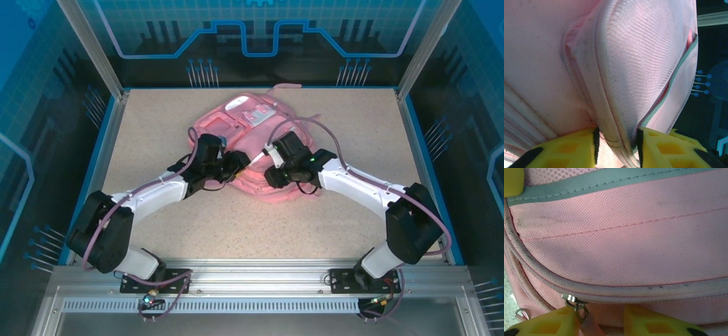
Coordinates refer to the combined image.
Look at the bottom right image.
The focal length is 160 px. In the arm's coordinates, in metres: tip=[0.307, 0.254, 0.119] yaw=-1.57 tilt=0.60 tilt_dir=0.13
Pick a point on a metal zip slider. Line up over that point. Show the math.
Metal zip slider: at (570, 298)
Where the gripper would land: (601, 311)
Offset right in the image ≈ -0.013 m
Offset up in the image ≈ 0.011 m
Image right, in the arm's axes = (cos(yaw), sin(yaw)) = (cos(-1.57), sin(-1.57)) = (0.001, -1.000)
Image up, in the arm's axes = (-sin(yaw), cos(yaw)) = (1.000, 0.001)
Move = offset right * image right + offset up * image up = -0.013 * (0.001, -1.000) + 0.011 * (1.000, 0.001) = (0.011, 0.013) m
New position = tip + move = (0.307, 0.254) + (0.011, 0.013) = (0.318, 0.267) m
Length of the move = sqrt(0.011^2 + 0.013^2) = 0.017 m
Already lined up (within 0.02 m)? 0.017 < 0.02, so yes
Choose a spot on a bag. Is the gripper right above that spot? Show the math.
Bag: at (630, 247)
Where the gripper would land: (601, 311)
Offset right in the image ≈ 0.015 m
Offset up in the image ≈ 0.033 m
Image right, in the arm's axes = (cos(yaw), sin(yaw)) = (cos(-1.57), sin(-1.57)) = (0.001, -1.000)
Image up, in the arm's axes = (-sin(yaw), cos(yaw)) = (1.000, 0.001)
Move = offset right * image right + offset up * image up = 0.015 * (0.001, -1.000) + 0.033 * (1.000, 0.001) = (0.033, -0.015) m
New position = tip + move = (0.307, 0.254) + (0.033, -0.015) = (0.340, 0.239) m
Length of the move = sqrt(0.033^2 + (-0.015)^2) = 0.036 m
Lined up (within 0.02 m)? 0.036 >= 0.02, so no
